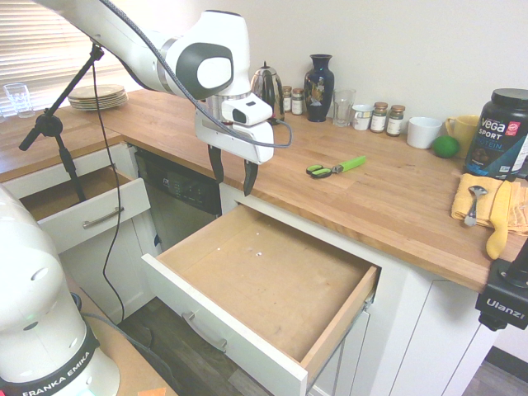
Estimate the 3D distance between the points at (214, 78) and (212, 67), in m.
0.018
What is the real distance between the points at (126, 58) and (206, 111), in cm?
18.0
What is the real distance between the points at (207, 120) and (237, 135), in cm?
8.7
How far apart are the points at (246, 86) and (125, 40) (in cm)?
20.7
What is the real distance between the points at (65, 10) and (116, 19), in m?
0.124
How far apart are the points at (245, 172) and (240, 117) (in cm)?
13.0
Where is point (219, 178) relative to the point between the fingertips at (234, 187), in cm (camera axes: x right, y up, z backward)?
-3.5, 2.1, -0.9
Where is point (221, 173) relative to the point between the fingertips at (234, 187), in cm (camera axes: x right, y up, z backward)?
-3.1, 3.3, -0.8
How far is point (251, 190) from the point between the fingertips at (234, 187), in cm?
5.0
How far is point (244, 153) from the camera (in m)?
0.627
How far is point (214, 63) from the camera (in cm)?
48.9
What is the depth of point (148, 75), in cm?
51.9
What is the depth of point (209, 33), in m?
0.495
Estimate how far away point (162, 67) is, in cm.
48.8
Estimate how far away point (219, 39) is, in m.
0.505
